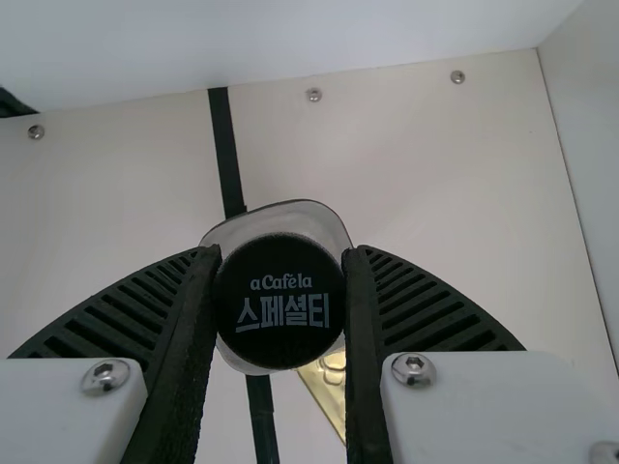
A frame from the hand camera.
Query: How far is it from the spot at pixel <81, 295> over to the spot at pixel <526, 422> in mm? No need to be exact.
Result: approx. 353 millimetres
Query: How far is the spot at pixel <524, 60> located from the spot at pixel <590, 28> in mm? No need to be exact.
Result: approx. 62 millimetres
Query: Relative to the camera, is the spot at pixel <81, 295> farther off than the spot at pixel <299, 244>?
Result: yes
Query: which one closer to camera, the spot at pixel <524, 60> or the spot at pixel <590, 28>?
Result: the spot at pixel <590, 28>
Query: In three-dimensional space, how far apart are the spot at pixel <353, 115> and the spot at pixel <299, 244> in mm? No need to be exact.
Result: approx. 281 millimetres
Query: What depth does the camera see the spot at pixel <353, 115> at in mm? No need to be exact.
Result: approx. 355 millimetres
